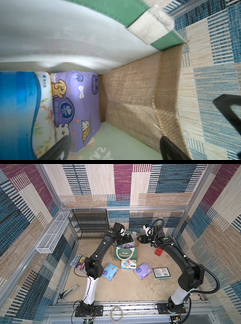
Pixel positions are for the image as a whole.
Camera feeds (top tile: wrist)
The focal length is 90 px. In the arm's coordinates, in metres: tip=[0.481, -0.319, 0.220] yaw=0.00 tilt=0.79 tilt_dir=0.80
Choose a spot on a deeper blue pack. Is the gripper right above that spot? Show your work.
Deeper blue pack: at (13, 114)
Going straight down, the gripper lands at: (84, 110)
Error right in the image ≈ -0.095 m
Error up in the image ≈ 0.011 m (as if seen from straight overhead; perspective puts the point's pixel below the landing spot)
Image right, in the arm's axes = (cos(yaw), sin(yaw)) = (cos(0.00), sin(0.00)) = (1.000, 0.000)
Image up, in the arm's axes = (-sin(yaw), cos(yaw)) = (0.000, 1.000)
Move = error right × image right + error up × image up = -0.095 × (1.000, 0.000) + 0.011 × (0.000, 1.000) = (-0.095, 0.011) m
Target = tip + move = (0.481, -0.319) + (-0.095, 0.011) = (0.386, -0.308) m
Distance to move = √((-0.095)² + 0.011²) = 0.096 m
Lined up (within 0.02 m)? 0.096 ≥ 0.02, so no
